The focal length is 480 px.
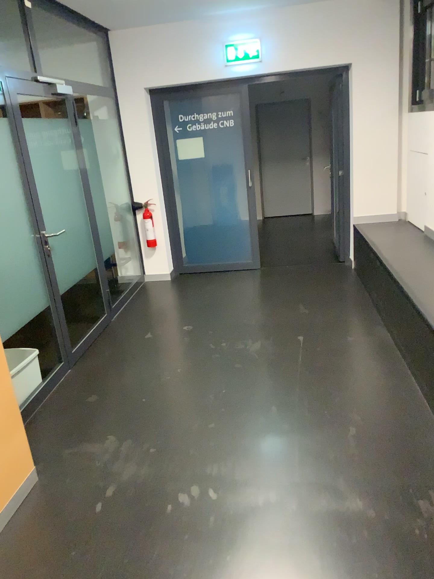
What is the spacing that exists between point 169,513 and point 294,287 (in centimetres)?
304

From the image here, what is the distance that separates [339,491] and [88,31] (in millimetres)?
4316

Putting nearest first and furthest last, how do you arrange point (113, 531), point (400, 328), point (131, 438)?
point (113, 531) → point (131, 438) → point (400, 328)

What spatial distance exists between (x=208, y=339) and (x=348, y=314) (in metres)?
1.19

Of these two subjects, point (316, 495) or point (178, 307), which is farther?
point (178, 307)

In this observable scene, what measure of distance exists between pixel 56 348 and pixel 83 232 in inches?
42.0

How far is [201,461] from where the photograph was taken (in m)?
2.40

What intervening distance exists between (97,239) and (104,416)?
6.11ft

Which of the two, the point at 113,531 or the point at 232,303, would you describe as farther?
the point at 232,303

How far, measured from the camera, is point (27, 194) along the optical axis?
3010 mm

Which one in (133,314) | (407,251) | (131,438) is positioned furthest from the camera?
(133,314)

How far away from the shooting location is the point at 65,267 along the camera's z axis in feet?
11.9

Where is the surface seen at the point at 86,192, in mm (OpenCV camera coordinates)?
(-1115, -779, 4109)

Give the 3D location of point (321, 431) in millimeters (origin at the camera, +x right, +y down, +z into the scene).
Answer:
(556, 787, 2537)

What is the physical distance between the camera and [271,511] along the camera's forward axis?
2047 mm

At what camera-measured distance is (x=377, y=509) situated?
2.00 m

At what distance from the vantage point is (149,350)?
3.74 m

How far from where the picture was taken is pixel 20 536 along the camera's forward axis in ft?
6.66

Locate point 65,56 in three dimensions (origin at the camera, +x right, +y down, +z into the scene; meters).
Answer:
(-1.21, -1.82, 3.86)

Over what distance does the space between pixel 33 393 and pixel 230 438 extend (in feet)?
4.34

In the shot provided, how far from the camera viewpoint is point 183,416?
2.81m

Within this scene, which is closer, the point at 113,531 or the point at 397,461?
the point at 113,531

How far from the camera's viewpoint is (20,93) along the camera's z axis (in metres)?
3.06
